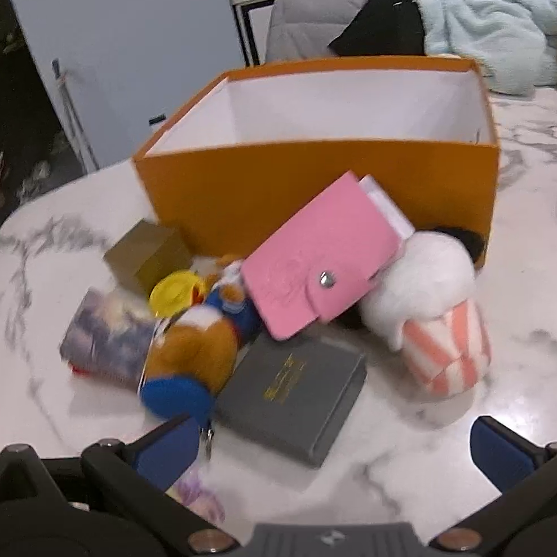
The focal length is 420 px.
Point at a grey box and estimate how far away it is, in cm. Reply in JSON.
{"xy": [288, 397], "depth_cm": 25.0}
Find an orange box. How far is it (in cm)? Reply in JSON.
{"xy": [379, 107], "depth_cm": 43.9}
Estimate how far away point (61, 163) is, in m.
2.513
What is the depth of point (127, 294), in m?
0.375
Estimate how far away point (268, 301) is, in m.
0.276
